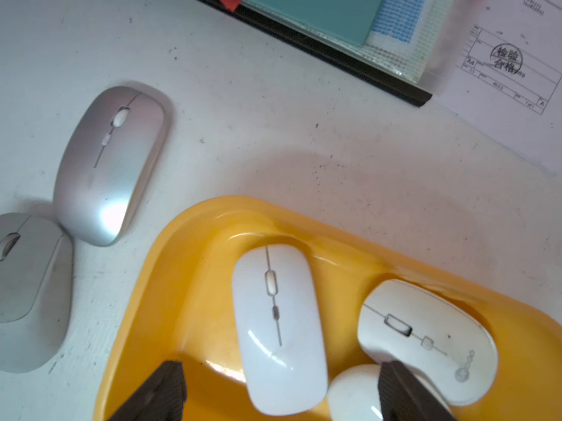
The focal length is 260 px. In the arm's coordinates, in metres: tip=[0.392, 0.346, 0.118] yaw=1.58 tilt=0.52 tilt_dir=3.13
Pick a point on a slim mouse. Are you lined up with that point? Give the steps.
Slim mouse: pixel (277, 330)
Where the gripper would land: (287, 315)
Gap right in the picture ≈ -0.007 m
Gap up in the picture ≈ -0.009 m
Picture right, in the arm's axes = (cos(yaw), sin(yaw)) = (cos(1.58), sin(1.58)) = (-0.009, 1.000)
Picture up, in the arm's axes = (-sin(yaw), cos(yaw)) = (-1.000, -0.009)
Move = gap right * picture right + gap up * picture up = -0.007 * (-0.009, 1.000) + (-0.009) * (-1.000, -0.009) = (0.009, -0.007) m
Target = tip + move = (0.392, 0.346) + (0.009, -0.007) = (0.401, 0.339) m
Length of the move = sqrt(0.009^2 + (-0.007)^2) = 0.011 m
Lined up (within 0.02 m)? 0.011 < 0.02, so yes
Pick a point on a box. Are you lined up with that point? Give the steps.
Box: pixel (175, 277)
Where the gripper would land: (287, 315)
Gap right in the picture ≈ -0.076 m
Gap up in the picture ≈ 0.024 m
Picture right, in the arm's axes = (cos(yaw), sin(yaw)) = (cos(1.58), sin(1.58)) = (-0.009, 1.000)
Picture up, in the arm's axes = (-sin(yaw), cos(yaw)) = (-1.000, -0.009)
Move = gap right * picture right + gap up * picture up = -0.076 * (-0.009, 1.000) + 0.024 * (-1.000, -0.009) = (-0.023, -0.076) m
Target = tip + move = (0.392, 0.346) + (-0.023, -0.076) = (0.369, 0.270) m
Length of the move = sqrt((-0.023)^2 + (-0.076)^2) = 0.079 m
Lined up (within 0.02 m)? 0.079 >= 0.02, so no
